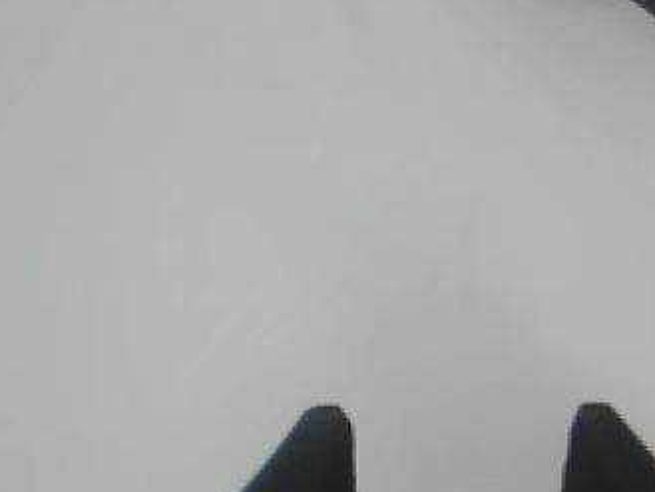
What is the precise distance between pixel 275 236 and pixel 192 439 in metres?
0.096

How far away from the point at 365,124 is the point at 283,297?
0.322ft

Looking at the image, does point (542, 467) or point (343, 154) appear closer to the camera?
point (542, 467)

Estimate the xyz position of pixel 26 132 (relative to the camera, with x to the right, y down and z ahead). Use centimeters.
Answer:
(-14.8, -5.7, 50.8)

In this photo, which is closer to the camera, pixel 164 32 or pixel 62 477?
pixel 62 477

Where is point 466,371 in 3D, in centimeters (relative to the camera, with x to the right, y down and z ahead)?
(5.4, 4.9, 37.6)

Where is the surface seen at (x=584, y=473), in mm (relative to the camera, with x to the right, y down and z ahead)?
(26, 23, 100)

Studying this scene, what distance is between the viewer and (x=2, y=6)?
0.571 meters

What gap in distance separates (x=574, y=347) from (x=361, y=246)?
103 millimetres

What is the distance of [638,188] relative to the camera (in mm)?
406

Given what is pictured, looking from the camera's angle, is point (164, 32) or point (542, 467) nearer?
point (542, 467)

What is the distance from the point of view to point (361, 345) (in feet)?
1.291

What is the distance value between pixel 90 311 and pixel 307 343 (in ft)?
0.325

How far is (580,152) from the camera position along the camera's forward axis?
1.390 ft

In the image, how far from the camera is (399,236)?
42.0 centimetres

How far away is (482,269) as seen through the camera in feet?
1.314

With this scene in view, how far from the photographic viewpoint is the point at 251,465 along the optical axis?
37.6 cm

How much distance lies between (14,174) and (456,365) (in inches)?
9.56

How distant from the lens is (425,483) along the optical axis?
0.355 m

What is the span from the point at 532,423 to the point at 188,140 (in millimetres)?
221

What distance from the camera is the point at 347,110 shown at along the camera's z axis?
1.539 feet
